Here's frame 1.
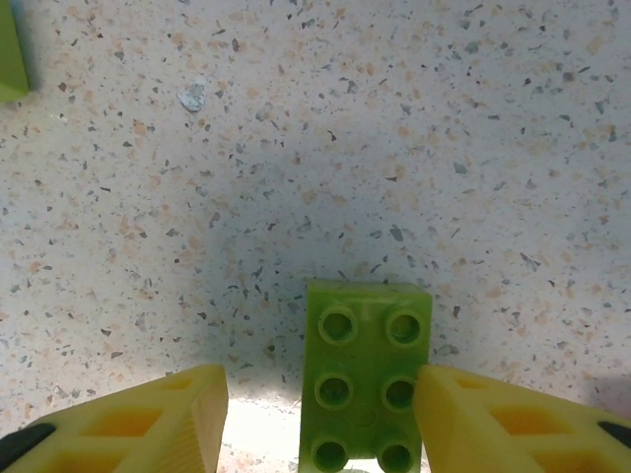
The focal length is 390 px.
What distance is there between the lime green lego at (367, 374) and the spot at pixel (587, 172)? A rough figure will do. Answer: 9 centimetres
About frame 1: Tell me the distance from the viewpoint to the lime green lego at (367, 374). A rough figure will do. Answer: 10 centimetres
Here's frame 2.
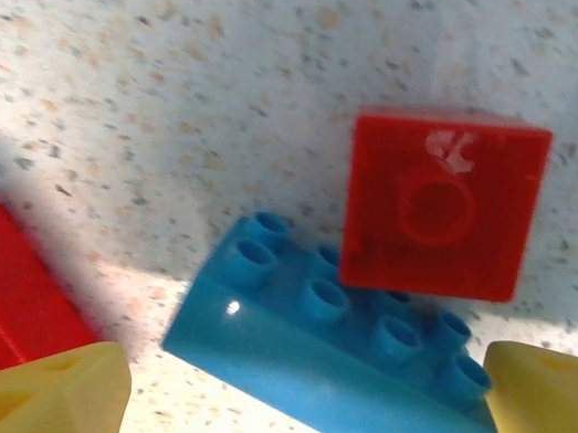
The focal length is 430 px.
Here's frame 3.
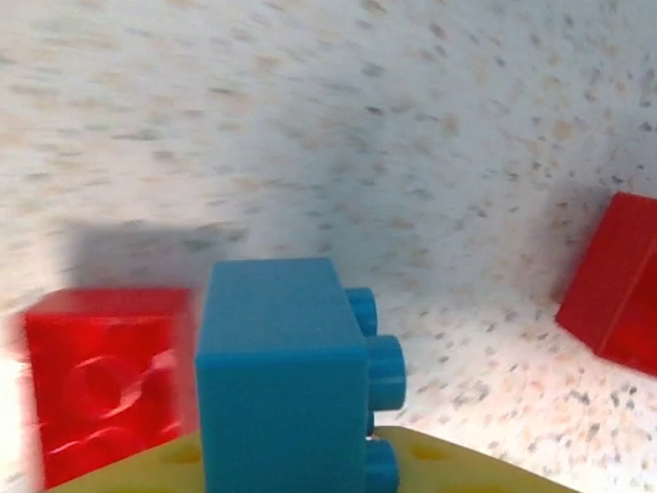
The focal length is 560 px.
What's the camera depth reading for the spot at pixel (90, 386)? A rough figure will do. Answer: 11 centimetres
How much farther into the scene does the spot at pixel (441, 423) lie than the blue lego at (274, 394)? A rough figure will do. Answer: 7 centimetres
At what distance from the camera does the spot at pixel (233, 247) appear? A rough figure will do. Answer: 13 centimetres
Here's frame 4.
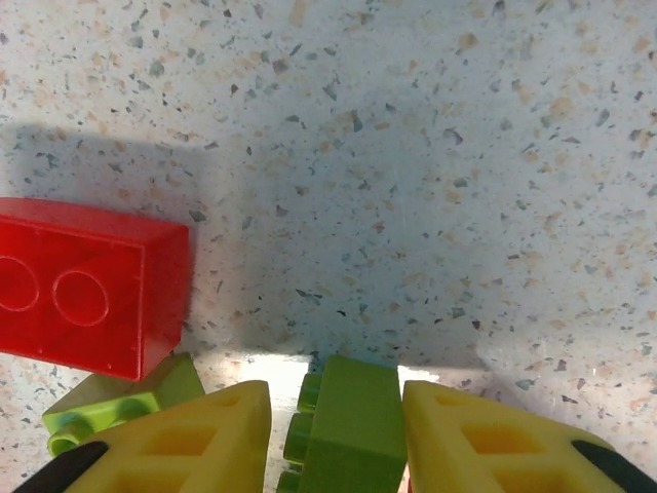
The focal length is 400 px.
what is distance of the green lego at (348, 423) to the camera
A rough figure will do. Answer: 8 centimetres
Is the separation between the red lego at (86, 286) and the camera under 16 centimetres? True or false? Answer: true
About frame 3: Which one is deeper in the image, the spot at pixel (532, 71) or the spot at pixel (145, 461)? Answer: the spot at pixel (532, 71)
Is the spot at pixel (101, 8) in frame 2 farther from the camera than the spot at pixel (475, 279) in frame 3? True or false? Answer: false
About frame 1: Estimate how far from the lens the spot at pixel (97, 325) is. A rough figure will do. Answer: 12 centimetres
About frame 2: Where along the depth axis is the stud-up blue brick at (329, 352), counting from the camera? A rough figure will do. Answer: 8 centimetres
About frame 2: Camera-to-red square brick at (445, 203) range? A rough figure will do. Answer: 7 centimetres
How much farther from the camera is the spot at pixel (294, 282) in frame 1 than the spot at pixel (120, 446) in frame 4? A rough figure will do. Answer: 5 centimetres
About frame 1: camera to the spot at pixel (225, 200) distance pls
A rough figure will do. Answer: 12 centimetres
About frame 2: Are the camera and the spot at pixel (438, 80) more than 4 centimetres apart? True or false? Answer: true
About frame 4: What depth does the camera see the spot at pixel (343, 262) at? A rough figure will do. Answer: 10 centimetres
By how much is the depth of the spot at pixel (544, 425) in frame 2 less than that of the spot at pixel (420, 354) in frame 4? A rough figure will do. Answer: 3 centimetres
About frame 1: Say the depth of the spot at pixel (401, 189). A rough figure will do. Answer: 11 centimetres
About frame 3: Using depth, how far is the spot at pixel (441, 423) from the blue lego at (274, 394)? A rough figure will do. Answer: 9 centimetres
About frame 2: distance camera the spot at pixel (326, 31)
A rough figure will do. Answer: 9 centimetres
